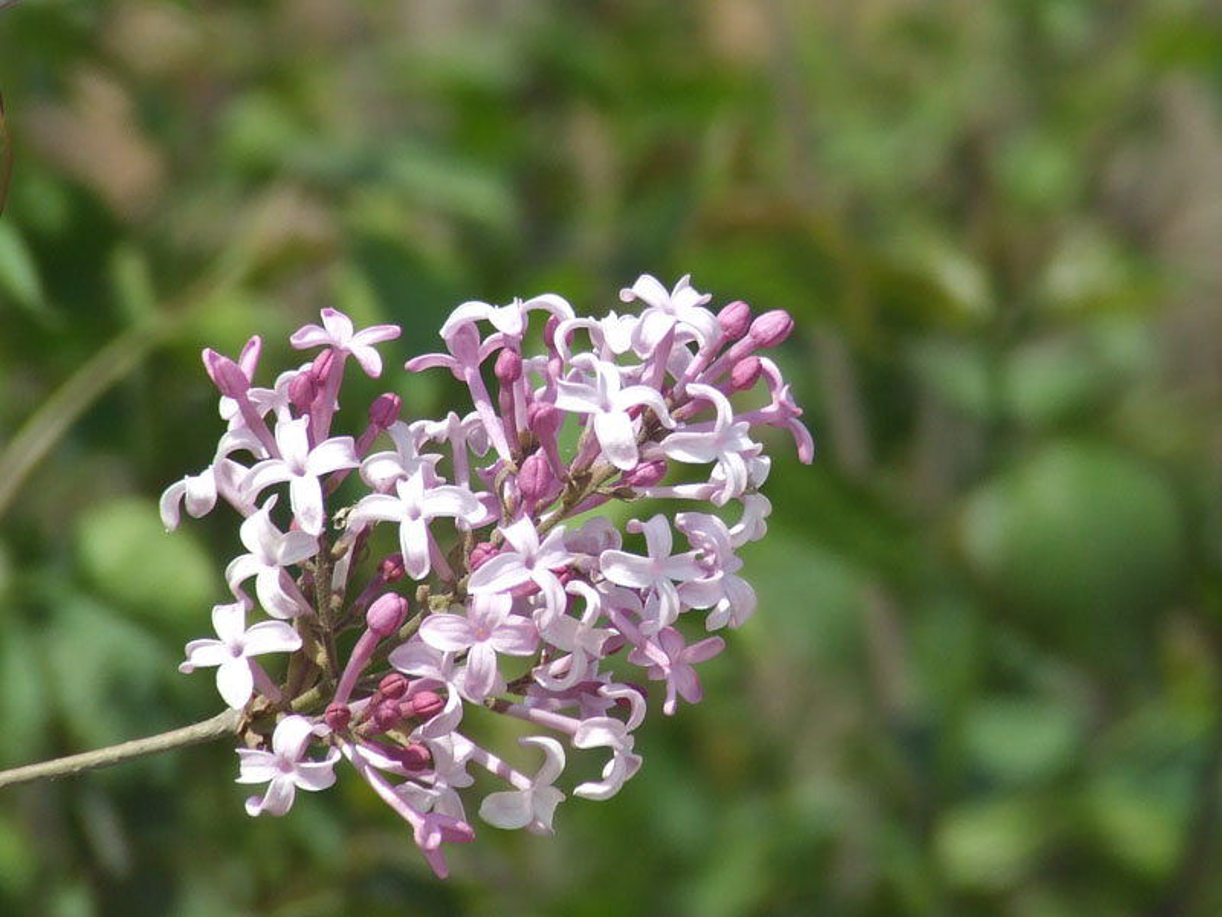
From the viewpoint of this photo, the lilac flower cluster at column 483, row 546 is 265 mm away.
The real-world distance between the white four-petaled flower at column 237, row 650 and the lilac flower cluster at column 483, row 546 is approximately 29 mm.
The white four-petaled flower at column 237, row 650 is roughly 12 mm across.
